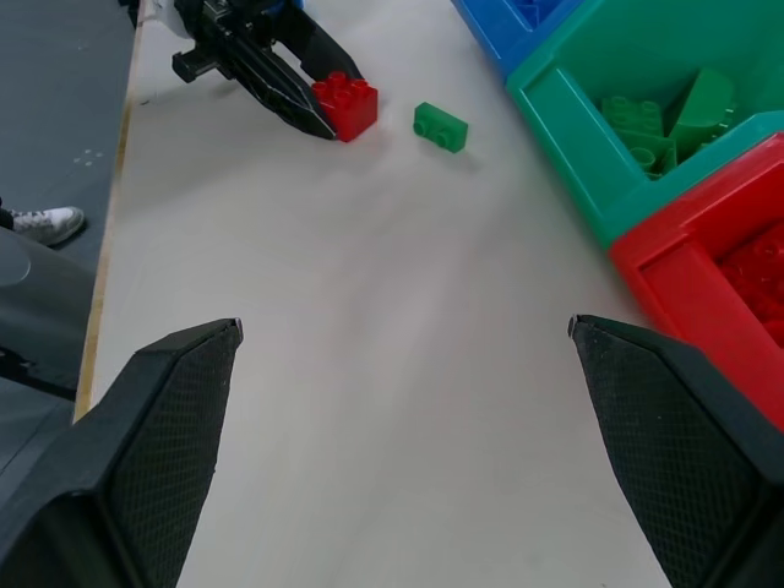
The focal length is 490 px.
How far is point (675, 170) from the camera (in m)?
0.186
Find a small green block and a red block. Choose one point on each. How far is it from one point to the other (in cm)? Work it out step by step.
Small green block: at (436, 125), depth ≈ 27.0 cm
Red block: at (349, 101), depth ≈ 26.8 cm
Offset in the image plane ≈ 5.0 cm
Depth offset = 27.0 − 26.8 = 0.2 cm
Distance = √(offset in the image plane² + depth offset²) = √(5.0² + 0.2²) = 5.0 cm
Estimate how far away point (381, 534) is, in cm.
16.1
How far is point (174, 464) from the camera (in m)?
0.069
